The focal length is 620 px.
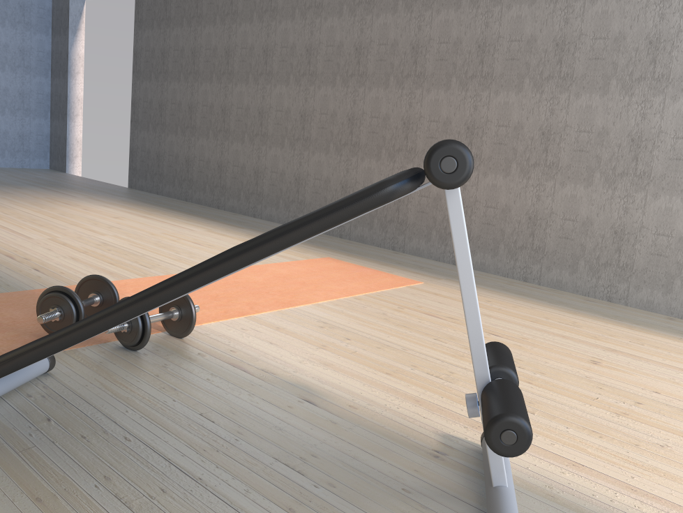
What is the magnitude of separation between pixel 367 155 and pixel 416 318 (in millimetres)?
2045

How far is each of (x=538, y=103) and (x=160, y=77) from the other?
395 cm

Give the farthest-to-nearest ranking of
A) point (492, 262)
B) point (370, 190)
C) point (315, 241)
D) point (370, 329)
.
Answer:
point (315, 241) → point (492, 262) → point (370, 329) → point (370, 190)

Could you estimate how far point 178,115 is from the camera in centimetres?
596

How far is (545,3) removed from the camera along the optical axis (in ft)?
11.6

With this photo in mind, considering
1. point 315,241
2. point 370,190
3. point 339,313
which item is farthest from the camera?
point 315,241

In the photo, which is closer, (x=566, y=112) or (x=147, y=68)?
(x=566, y=112)

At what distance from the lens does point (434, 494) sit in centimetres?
134

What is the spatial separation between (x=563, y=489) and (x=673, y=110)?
2468 mm

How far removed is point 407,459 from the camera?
148cm

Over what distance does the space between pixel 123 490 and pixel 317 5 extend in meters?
4.19

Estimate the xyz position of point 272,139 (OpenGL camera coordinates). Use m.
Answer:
(-0.57, 0.97, -5.12)

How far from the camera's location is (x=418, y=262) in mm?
4031

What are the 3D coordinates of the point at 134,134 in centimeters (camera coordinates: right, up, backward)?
(-218, 128, -650)

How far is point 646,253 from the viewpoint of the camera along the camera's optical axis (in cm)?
330

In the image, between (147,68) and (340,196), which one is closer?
(340,196)

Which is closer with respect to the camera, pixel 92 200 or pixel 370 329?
pixel 370 329

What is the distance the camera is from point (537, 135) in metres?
3.64

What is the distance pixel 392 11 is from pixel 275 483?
145 inches

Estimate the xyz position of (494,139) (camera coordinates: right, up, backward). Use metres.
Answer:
(0.94, 0.72, -3.82)

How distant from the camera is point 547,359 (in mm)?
2336

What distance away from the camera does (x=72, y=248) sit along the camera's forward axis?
11.2 feet

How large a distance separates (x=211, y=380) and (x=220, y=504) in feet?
2.05
